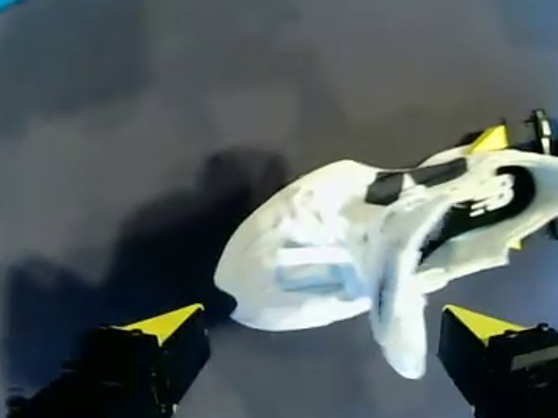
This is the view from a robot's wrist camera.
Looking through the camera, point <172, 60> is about 9.5 in away.
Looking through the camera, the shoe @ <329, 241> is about 7.6 in away.
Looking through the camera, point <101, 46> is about 9.0 in away.
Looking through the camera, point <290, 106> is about 10.3 in away.
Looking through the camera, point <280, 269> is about 7.7 in away.
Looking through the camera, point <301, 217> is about 7.9 in away.
